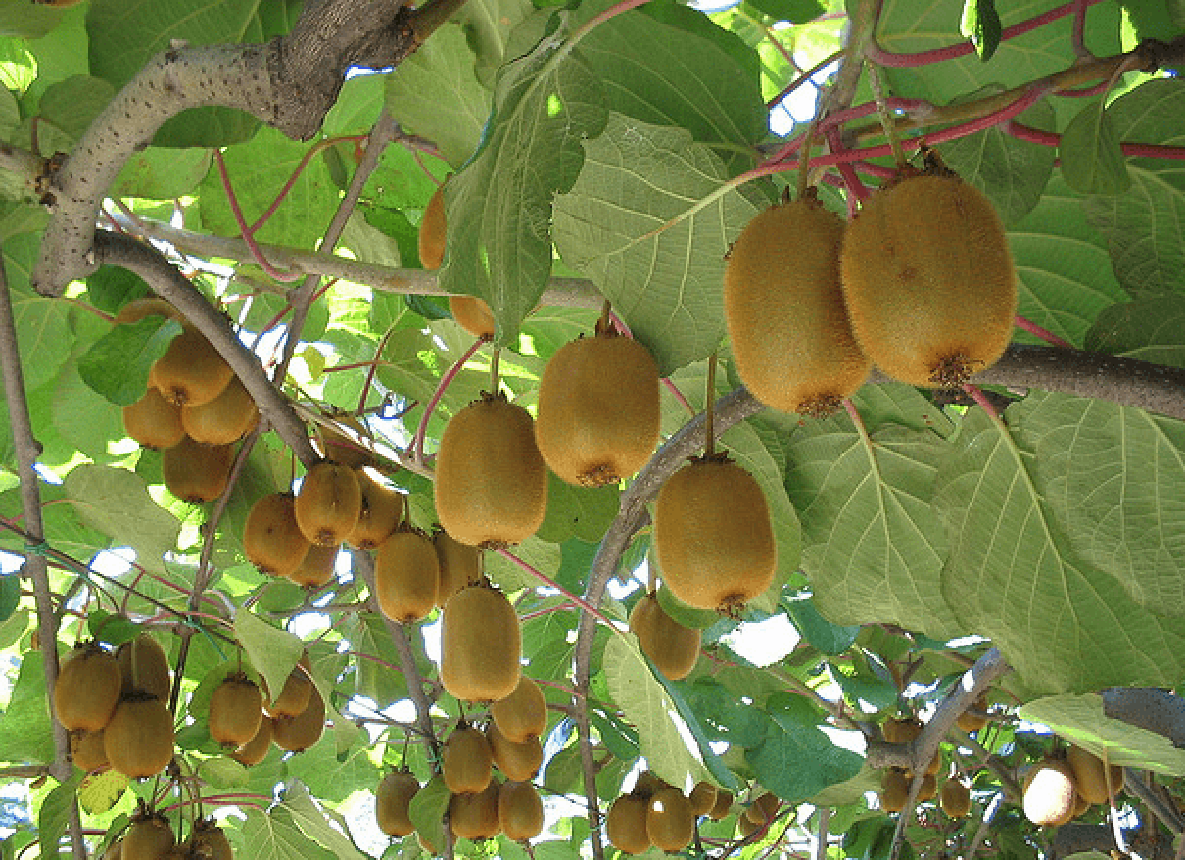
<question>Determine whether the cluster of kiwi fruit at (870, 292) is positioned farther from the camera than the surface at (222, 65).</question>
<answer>no</answer>
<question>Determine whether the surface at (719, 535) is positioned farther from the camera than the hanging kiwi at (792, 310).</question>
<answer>yes</answer>
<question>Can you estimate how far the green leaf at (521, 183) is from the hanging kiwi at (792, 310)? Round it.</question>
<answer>11 centimeters</answer>
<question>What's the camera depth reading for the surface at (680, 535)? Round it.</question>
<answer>63 centimeters</answer>
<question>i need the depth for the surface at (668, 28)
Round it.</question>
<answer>62 centimeters</answer>
